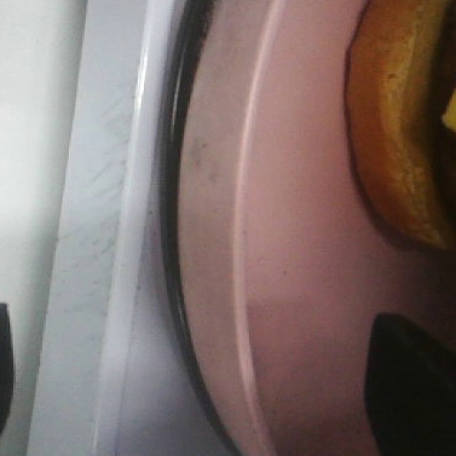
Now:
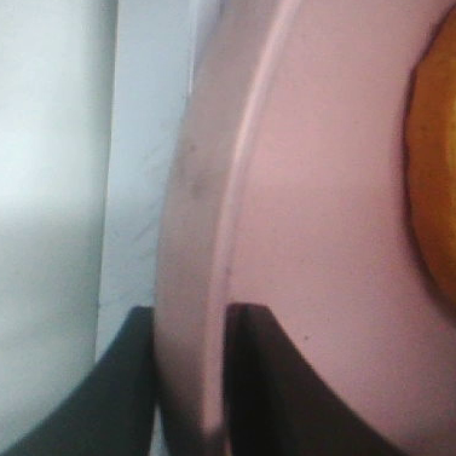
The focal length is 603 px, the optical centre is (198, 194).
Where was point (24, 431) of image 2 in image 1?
on the gripper
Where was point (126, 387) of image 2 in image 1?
on the gripper
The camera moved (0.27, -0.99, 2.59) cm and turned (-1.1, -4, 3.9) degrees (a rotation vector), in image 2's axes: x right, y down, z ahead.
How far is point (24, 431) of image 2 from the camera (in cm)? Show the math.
In image 1: it moves with the camera, so can't triangulate
Depth by eye: about 7.2 cm
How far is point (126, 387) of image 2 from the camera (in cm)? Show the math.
In image 1: it moves with the camera, so can't triangulate
Depth by eye: about 8.8 cm
